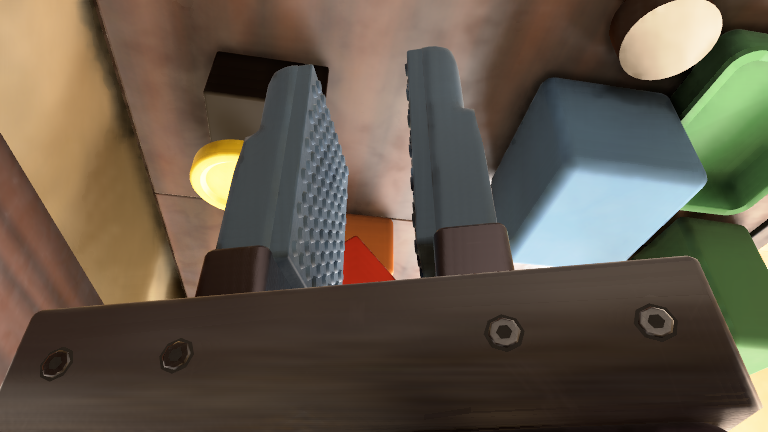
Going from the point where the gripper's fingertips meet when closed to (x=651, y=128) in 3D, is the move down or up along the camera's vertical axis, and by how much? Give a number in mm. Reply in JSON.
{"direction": "up", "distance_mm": 28}

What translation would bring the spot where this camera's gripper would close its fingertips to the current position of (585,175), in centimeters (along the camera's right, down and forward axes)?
(11.6, 0.2, 15.5)

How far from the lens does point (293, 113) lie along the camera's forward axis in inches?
4.15

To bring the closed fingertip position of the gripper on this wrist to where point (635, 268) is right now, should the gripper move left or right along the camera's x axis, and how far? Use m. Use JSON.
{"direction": "right", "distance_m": 0.035}

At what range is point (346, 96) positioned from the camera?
0.342 meters

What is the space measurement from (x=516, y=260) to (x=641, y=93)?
0.445 ft

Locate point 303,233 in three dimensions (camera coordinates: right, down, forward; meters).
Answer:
(-0.015, 0.003, 0.092)

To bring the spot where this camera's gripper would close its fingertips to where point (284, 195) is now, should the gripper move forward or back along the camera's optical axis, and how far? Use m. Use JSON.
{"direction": "back", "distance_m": 0.037}

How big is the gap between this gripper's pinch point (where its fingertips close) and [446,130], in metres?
0.039

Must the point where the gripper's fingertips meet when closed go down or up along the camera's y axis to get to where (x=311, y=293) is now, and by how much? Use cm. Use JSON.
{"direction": "down", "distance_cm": 3.6}

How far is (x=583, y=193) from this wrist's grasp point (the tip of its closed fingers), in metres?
0.206

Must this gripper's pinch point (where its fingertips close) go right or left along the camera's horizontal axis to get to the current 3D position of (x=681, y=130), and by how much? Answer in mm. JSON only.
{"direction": "right", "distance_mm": 185}

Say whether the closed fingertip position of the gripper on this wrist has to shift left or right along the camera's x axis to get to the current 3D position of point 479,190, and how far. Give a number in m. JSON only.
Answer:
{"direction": "right", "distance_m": 0.019}

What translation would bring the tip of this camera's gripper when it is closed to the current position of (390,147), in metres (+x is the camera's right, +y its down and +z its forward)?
(0.007, -0.027, 0.252)

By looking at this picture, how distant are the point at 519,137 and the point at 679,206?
0.108 metres

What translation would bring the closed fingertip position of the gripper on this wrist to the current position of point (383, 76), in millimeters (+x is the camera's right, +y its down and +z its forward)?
(2, -66, 199)

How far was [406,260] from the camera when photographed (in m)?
0.510

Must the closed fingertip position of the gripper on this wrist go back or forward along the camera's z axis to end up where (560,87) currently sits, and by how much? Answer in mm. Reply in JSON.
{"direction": "forward", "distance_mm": 187}

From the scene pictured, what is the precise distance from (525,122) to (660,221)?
0.106 meters

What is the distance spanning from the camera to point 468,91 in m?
0.338
